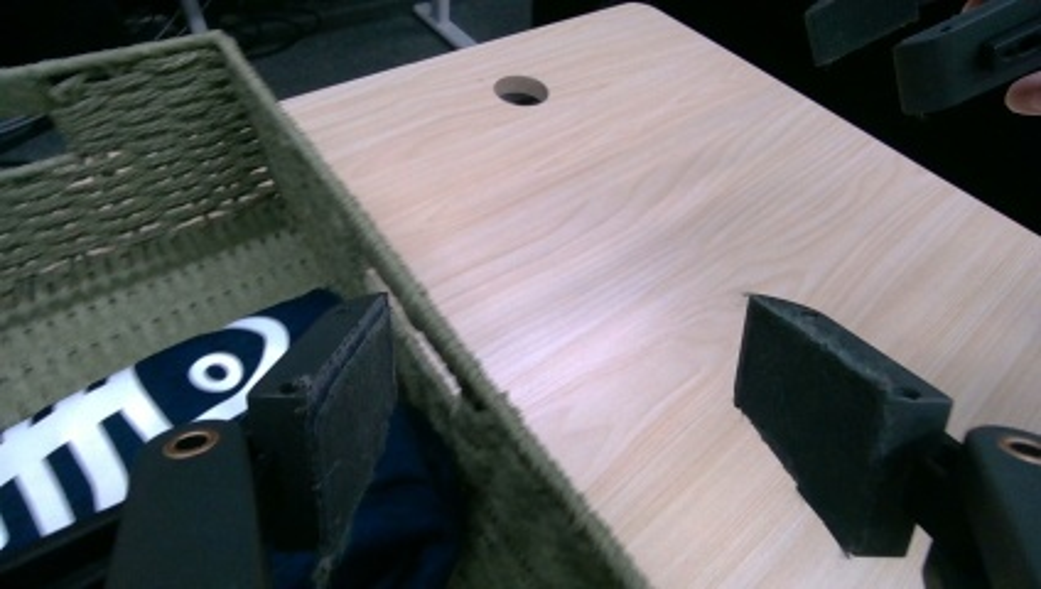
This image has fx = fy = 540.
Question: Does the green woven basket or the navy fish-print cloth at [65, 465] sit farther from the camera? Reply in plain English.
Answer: Given the green woven basket and the navy fish-print cloth at [65, 465], the farther one from the lens is the green woven basket.

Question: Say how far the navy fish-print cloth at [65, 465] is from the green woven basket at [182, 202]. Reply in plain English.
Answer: The distance of the navy fish-print cloth at [65, 465] from the green woven basket at [182, 202] is about 17.5cm.

